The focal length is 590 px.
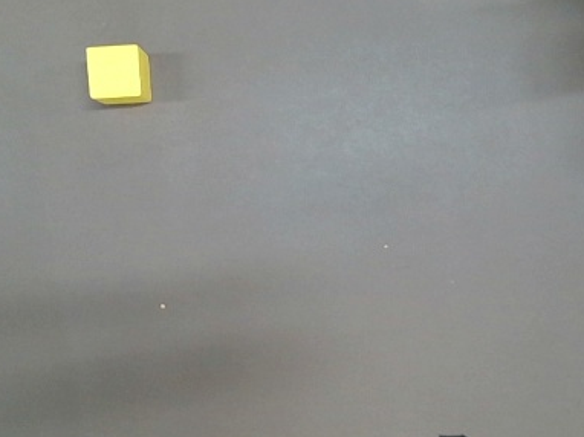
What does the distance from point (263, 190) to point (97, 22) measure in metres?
0.242

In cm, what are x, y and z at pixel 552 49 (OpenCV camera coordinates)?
(27.3, -17.7, 61.6)

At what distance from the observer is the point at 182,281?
0.628 meters

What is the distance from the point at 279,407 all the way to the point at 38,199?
337 millimetres

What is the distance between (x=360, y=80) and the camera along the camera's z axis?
0.617 meters

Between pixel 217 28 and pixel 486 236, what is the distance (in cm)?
35.6

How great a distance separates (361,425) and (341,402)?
3.4 cm

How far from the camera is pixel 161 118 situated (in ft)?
2.031

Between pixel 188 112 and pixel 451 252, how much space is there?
0.314 metres

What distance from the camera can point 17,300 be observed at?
0.629 m

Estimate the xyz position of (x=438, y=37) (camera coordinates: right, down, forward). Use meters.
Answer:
(0.152, -0.188, 0.615)

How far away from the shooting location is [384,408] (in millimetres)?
636

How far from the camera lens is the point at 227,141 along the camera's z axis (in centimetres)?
62.0

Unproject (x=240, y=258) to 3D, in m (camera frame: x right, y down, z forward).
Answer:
(-0.054, 0.043, 0.627)

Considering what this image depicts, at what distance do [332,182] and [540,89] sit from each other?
240 millimetres

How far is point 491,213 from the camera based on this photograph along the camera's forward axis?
24.60 inches

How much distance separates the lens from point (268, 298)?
0.629 meters

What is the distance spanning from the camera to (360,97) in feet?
2.028
